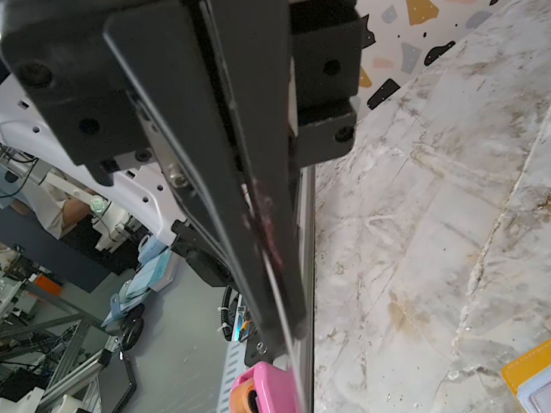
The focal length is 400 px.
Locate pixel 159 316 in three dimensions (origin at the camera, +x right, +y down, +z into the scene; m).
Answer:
(-0.212, 0.194, 0.744)

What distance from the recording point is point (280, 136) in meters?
0.10

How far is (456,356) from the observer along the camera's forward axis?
27.9cm

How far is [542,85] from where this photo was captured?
0.39m

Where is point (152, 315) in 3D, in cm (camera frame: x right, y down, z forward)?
(-23.1, 19.8, 77.0)

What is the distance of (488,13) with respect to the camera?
1.949ft

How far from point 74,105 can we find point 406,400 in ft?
0.92

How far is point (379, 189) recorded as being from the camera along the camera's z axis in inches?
18.91

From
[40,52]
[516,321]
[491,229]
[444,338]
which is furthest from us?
[491,229]

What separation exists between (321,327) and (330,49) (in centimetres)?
31.8

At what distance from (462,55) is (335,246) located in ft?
0.95

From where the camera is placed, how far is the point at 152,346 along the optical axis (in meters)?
0.69

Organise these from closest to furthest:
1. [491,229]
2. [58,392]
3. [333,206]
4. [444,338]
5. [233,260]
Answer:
[233,260] < [444,338] < [491,229] < [333,206] < [58,392]

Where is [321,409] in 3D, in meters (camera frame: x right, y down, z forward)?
(0.042, 0.172, 0.341)

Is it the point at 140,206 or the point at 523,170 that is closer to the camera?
the point at 523,170

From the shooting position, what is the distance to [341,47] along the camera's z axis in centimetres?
14.1

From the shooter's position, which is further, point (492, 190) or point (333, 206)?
point (333, 206)

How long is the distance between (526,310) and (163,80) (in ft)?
0.91

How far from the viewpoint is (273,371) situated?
37.2 cm

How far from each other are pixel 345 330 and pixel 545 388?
0.19 meters

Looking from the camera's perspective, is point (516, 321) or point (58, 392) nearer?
point (516, 321)

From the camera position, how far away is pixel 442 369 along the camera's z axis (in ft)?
0.92
